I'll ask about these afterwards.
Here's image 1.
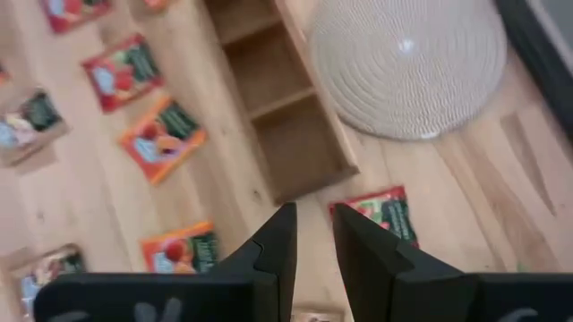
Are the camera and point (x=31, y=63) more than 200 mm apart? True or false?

true

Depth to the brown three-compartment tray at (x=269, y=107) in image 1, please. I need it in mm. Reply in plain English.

The camera depth at the brown three-compartment tray at (x=269, y=107) in image 1 is 256 mm.

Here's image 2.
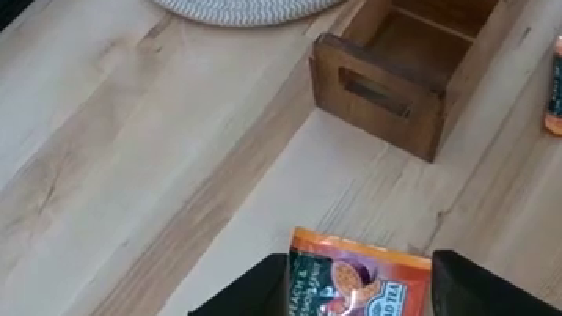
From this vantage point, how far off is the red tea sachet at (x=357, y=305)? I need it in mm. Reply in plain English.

From where the picture was taken, the red tea sachet at (x=357, y=305) is about 248 mm away.

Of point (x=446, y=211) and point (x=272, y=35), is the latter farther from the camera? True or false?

true

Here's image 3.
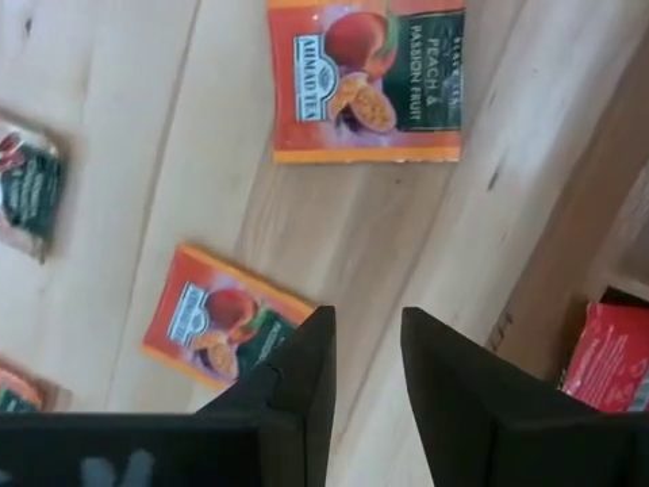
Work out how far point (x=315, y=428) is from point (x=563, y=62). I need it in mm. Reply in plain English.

distance from point (x=315, y=428) to point (x=563, y=62) is roughly 162 mm

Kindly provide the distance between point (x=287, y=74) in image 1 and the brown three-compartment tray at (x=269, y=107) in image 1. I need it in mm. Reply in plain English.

In the real scene, point (x=287, y=74) in image 1 and the brown three-compartment tray at (x=269, y=107) in image 1 are separated by 67 mm, point to point.

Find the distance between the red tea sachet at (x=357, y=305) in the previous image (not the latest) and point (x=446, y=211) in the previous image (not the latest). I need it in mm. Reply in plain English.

The distance from the red tea sachet at (x=357, y=305) in the previous image (not the latest) to point (x=446, y=211) in the previous image (not the latest) is 71 mm.

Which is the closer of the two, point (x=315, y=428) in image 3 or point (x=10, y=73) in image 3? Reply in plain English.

From the camera's viewpoint, the closer of point (x=315, y=428) in image 3 and point (x=10, y=73) in image 3 is point (x=315, y=428) in image 3.

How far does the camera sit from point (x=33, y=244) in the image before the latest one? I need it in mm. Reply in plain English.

The distance from the camera to point (x=33, y=244) in the image before the latest one is 296 mm.

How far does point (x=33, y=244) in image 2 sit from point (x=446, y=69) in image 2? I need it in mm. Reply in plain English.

Between point (x=446, y=69) in image 2 and point (x=33, y=244) in image 2, the distance is 258 mm.

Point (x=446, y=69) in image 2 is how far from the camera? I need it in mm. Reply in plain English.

Point (x=446, y=69) in image 2 has a depth from the camera of 297 mm.

